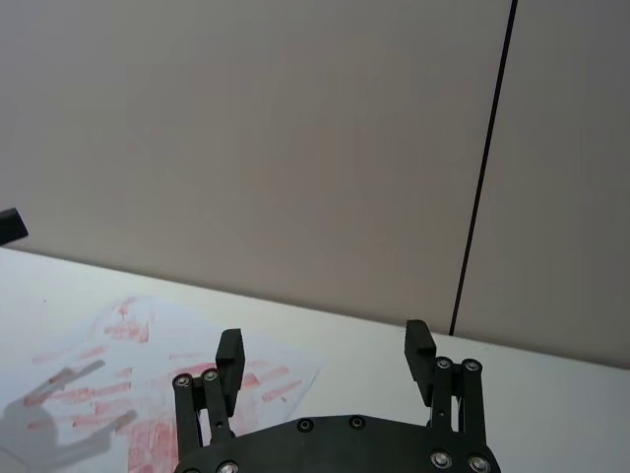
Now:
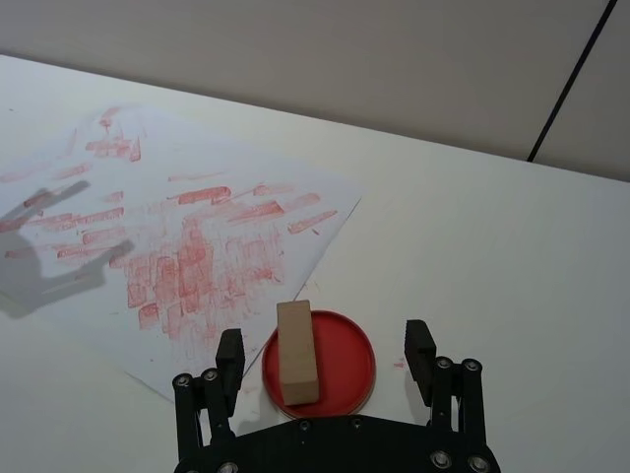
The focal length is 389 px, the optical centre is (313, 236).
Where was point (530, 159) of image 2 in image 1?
[450, 333]
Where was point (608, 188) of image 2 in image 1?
[508, 355]
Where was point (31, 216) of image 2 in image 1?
[54, 391]
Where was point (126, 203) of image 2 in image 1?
[133, 378]
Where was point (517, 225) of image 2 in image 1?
hidden
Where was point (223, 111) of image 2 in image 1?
[216, 300]
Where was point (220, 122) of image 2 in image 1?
[213, 309]
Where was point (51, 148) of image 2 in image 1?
[77, 332]
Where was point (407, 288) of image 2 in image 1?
hidden
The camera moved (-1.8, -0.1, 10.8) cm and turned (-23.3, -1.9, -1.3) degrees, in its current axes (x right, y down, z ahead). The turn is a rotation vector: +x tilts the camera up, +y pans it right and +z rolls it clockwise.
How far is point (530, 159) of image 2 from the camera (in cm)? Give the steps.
Match in image 1: (450, 333)
Lens distortion: small
Without the rotation = (450, 333) rotated by (23.3, 1.9, 1.3) degrees = (462, 176)
Shift in x = 462 - 530 = -68 px
Pixels from centre = 462 - 313 = 149 px
Depth = (focal length · move right - pixels from centre · move ahead) / shift = (389 · (-1.8) - 149 · 10.8) / (-68) = (-700.2 - 1609.2) / (-68) = -2309.4 / (-68) = 34.0 cm
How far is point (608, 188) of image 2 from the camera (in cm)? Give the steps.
Match in image 1: (508, 355)
Lens distortion: small
Without the rotation = (508, 355) rotated by (23.3, 1.9, 1.3) degrees = (515, 198)
Shift in x = 515 - 608 = -93 px
Pixels from centre = 515 - 313 = 202 px
Depth = (focal length · move right - pixels from centre · move ahead) / shift = (389 · (-1.8) - 202 · 10.8) / (-93) = (-700.2 - 2181.6) / (-93) = -2881.8 / (-93) = 31.0 cm
